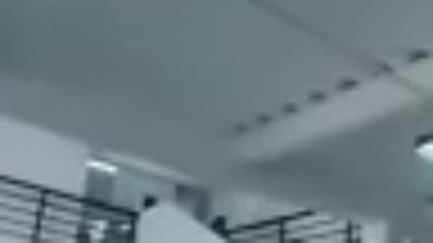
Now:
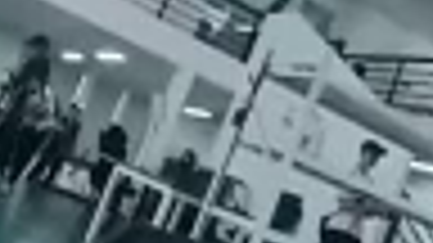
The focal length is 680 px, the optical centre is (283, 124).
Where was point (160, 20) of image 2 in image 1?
out of view
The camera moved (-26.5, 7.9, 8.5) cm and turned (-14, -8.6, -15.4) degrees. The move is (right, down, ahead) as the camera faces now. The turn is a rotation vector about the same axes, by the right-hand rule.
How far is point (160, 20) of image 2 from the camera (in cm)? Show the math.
Match in image 1: out of view, so can't triangulate
Estimated depth ≈ 470.7 cm
